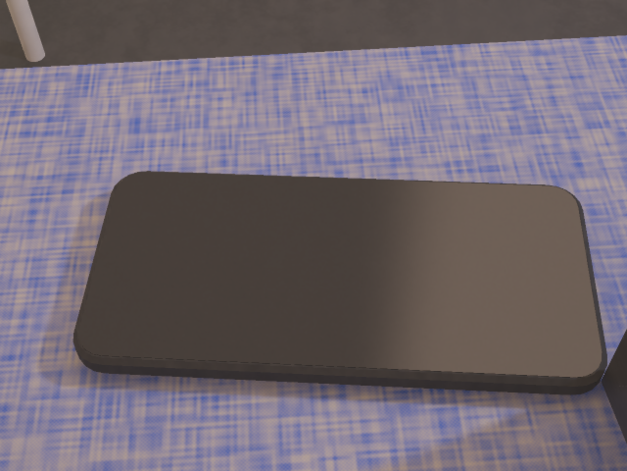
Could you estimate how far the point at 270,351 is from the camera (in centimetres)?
24.8

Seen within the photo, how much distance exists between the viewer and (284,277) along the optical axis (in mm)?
264

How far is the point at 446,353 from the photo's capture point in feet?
0.811

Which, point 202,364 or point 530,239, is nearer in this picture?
point 202,364

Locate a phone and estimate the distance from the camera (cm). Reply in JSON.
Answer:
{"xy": [344, 284], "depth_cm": 26.2}

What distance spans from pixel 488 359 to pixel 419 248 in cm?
4.3

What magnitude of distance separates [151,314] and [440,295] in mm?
86

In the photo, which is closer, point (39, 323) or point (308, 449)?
point (308, 449)

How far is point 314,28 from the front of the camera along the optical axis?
1.332 m

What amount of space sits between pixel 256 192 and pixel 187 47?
1073mm

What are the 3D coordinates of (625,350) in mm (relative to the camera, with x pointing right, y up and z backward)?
(83, -30, -231)

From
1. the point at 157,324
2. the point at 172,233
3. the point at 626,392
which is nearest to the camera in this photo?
the point at 626,392

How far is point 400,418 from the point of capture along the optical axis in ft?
0.801

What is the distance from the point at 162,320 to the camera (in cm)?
25.6

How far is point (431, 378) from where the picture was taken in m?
0.244

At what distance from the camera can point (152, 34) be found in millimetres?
1330

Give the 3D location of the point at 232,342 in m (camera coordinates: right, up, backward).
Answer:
(-0.023, -0.031, -0.250)

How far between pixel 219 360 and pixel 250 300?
0.022 metres
